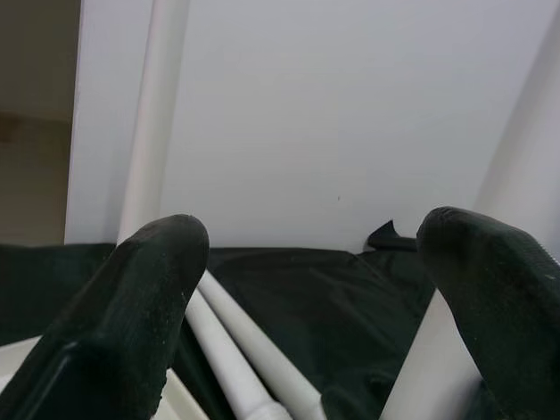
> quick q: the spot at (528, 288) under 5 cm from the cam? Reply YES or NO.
NO.
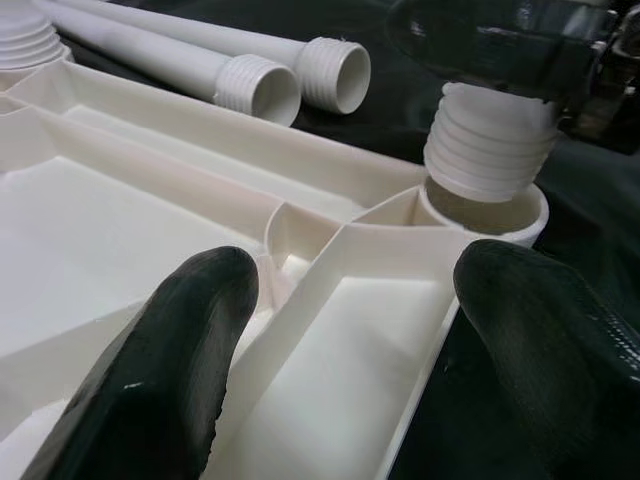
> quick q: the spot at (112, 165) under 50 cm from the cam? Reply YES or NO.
YES.
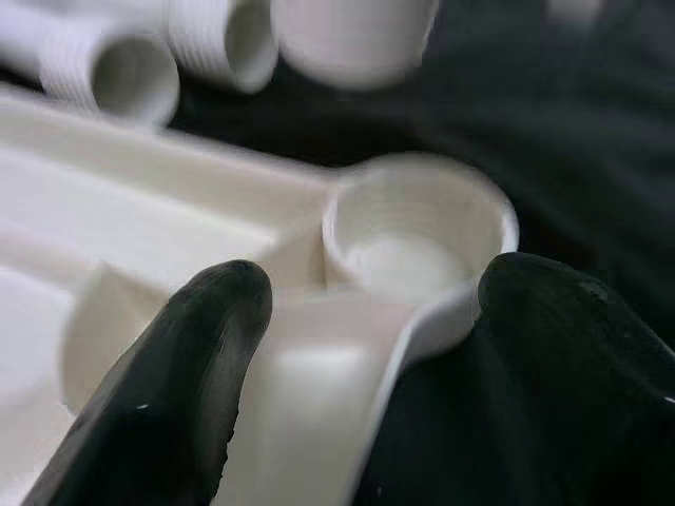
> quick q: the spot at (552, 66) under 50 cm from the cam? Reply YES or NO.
YES.
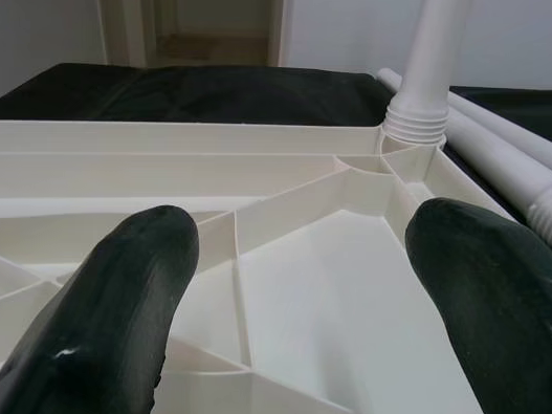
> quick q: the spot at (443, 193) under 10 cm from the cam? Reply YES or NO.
NO.
